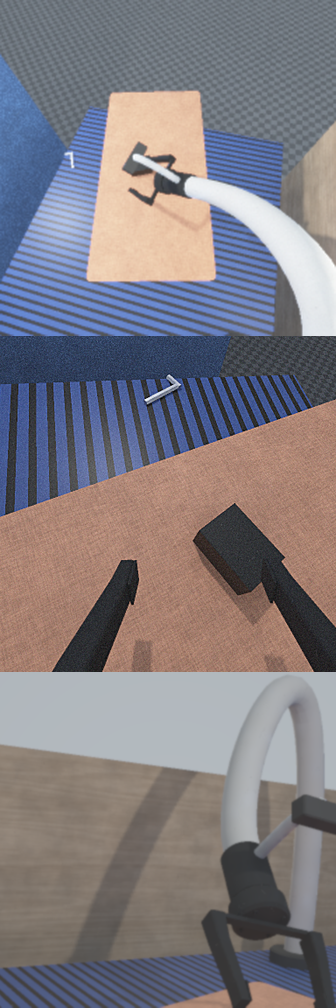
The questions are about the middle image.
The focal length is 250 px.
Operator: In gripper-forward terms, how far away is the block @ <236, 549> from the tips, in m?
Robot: Approximately 0.043 meters.
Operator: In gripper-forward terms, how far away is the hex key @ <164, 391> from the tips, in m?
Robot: Approximately 0.220 meters.
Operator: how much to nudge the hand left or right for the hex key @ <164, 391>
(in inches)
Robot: 1.4 inches to the left.
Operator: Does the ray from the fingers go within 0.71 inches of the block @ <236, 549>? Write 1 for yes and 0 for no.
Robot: 0
